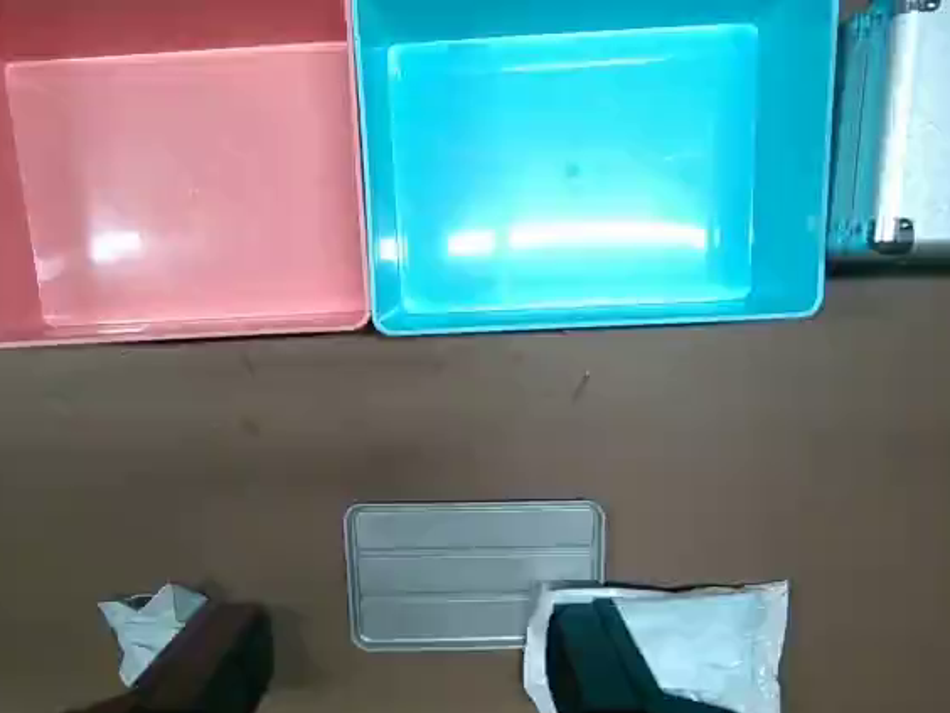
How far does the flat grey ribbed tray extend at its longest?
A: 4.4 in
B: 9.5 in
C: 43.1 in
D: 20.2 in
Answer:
B
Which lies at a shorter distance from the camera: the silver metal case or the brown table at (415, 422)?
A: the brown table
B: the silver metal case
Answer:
B
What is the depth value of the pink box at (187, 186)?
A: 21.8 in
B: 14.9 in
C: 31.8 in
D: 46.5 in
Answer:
A
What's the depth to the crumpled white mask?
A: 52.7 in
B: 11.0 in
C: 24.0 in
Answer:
C
